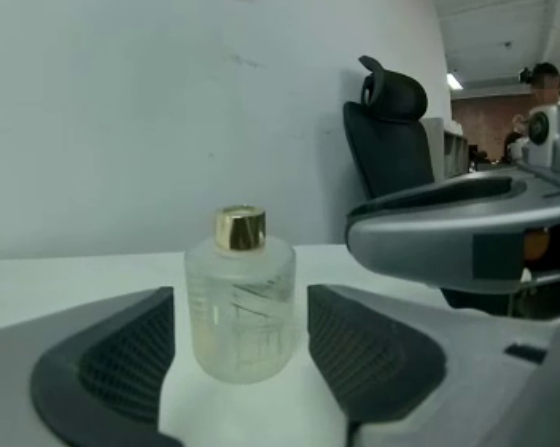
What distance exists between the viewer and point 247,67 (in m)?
0.394

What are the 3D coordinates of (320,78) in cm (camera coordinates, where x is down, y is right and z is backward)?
(-35.6, 11.1, -53.0)

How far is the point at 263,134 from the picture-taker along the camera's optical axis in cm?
44.8

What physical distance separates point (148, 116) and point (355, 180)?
57.2 cm

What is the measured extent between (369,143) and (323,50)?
0.278m

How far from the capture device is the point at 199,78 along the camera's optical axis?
339 millimetres

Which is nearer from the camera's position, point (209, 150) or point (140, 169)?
point (140, 169)

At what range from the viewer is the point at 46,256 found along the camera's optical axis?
25.0cm

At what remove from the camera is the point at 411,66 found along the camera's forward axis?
92.4 cm

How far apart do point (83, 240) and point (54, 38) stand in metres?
0.300

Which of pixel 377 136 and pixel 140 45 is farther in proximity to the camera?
pixel 377 136

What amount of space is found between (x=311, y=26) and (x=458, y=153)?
126.3cm

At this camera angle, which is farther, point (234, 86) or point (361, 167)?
point (361, 167)

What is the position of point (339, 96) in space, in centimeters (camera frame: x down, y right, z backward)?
(-33.7, 17.1, -58.7)

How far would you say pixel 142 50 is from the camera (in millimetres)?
267

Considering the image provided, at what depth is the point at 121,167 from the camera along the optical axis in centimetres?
29.6

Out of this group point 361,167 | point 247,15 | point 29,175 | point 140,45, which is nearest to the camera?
point 29,175

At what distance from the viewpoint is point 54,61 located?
191 millimetres

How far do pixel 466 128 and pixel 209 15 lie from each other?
19.606ft

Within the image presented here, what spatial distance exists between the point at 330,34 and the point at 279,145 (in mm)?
392

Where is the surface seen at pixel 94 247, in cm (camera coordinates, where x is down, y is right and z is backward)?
(4.6, -26.7, -29.4)

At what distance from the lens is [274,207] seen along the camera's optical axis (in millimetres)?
503

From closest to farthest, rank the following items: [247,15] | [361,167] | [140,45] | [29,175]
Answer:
[29,175]
[140,45]
[247,15]
[361,167]
